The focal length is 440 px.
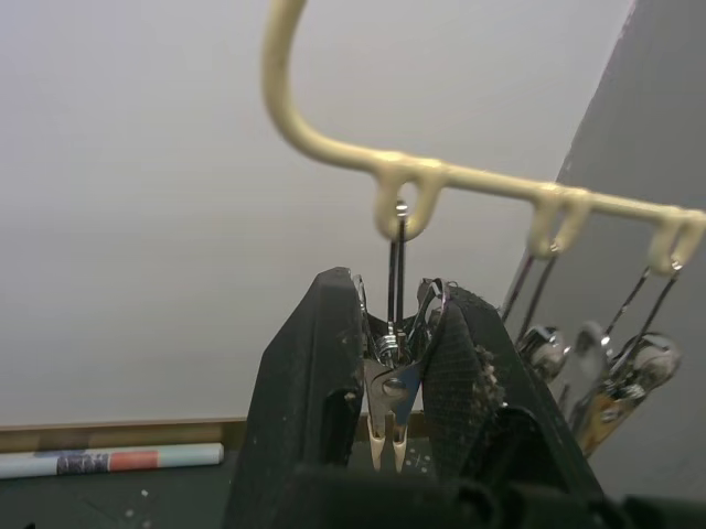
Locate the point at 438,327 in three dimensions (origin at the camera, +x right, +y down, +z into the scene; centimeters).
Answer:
(1.8, 1.3, 8.3)

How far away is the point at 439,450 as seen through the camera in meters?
0.08

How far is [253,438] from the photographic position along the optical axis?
0.06m

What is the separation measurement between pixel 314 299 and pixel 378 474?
0.04 metres

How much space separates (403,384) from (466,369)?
2.6 centimetres

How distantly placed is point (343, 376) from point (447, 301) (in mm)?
29

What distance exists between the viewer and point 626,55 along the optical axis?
761 mm

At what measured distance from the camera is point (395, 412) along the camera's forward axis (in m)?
0.10

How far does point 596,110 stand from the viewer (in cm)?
81.5

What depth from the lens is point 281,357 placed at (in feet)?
0.23

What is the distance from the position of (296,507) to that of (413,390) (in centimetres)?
5.1

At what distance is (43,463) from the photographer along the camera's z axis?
0.86m

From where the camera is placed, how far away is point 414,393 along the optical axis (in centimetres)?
9.5

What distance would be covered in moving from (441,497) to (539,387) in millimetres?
28

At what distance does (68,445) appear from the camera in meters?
0.88

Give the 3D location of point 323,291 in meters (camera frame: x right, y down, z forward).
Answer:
(-0.004, 0.006, 0.082)

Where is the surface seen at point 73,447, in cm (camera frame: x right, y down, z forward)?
(-56.3, 38.5, 88.7)

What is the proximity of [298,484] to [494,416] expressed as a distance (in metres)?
0.03
